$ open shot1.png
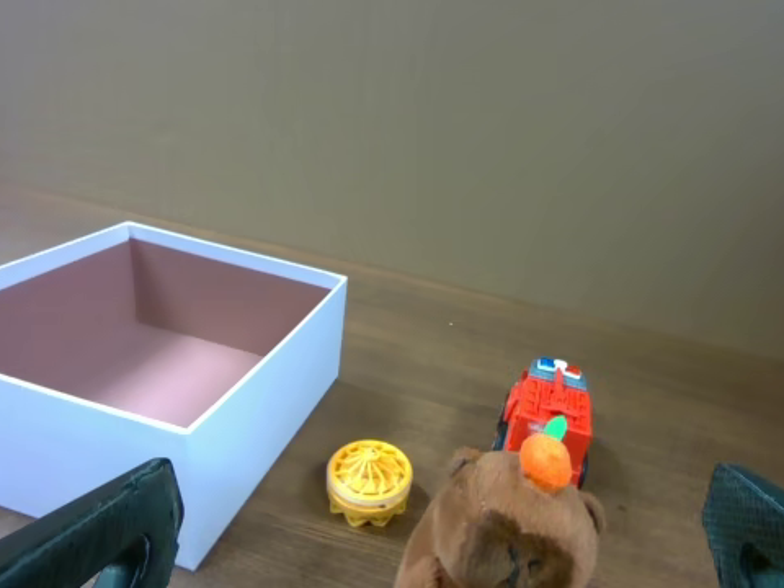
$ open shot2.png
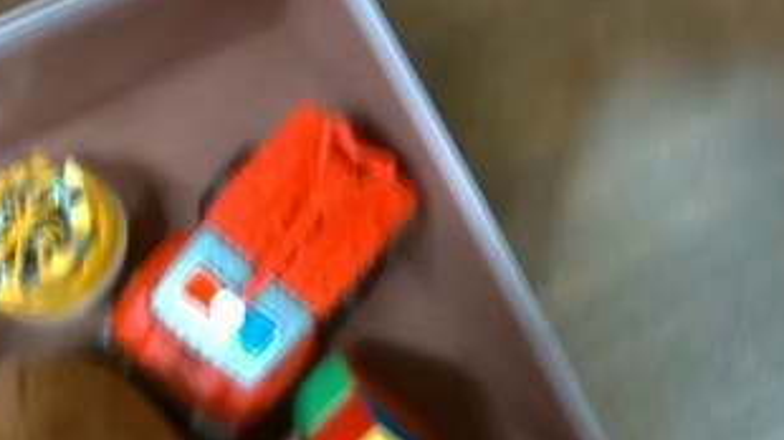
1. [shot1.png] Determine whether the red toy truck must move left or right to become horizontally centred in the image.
Left.
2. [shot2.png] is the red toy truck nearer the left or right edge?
Left.
